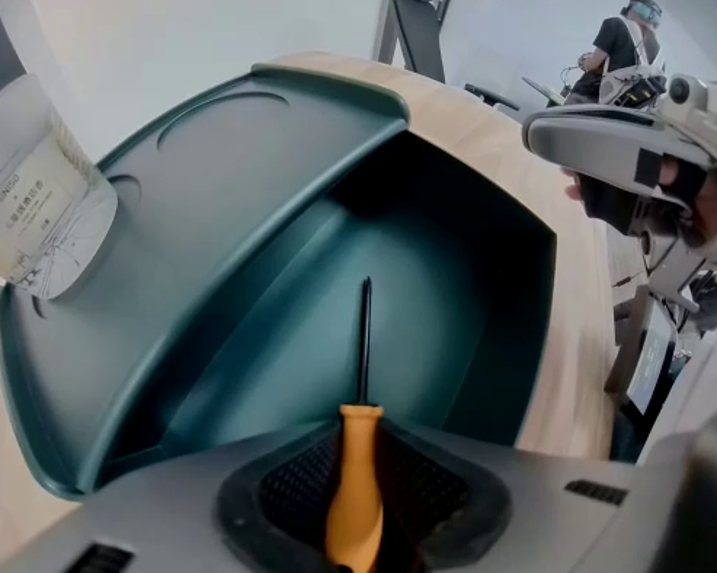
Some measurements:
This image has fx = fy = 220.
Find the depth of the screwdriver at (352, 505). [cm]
8.0 cm or so.

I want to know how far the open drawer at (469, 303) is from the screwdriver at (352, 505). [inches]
Estimated: 5.6 in.

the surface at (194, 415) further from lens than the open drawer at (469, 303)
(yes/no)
no

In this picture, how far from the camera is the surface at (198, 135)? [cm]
9.3 cm from the camera.

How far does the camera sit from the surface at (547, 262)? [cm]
10.7 cm or so.

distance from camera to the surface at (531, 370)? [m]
0.077 m, roughly.

